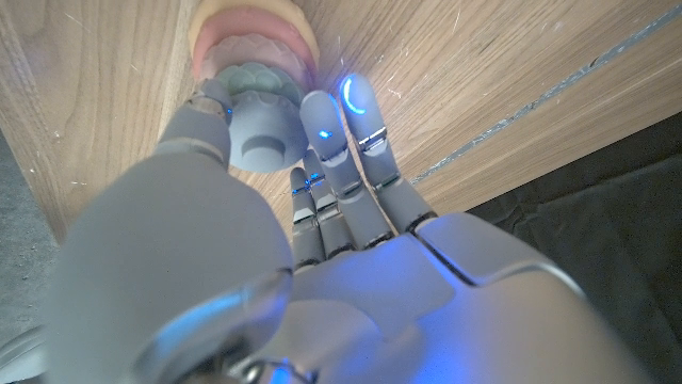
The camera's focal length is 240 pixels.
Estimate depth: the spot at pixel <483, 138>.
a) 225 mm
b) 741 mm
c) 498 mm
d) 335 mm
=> d) 335 mm
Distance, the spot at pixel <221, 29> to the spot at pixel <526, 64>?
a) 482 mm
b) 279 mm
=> b) 279 mm
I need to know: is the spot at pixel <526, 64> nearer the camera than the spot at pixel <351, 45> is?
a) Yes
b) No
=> b) No
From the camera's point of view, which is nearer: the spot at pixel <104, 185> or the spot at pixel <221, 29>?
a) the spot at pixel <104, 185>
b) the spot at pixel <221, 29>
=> b) the spot at pixel <221, 29>
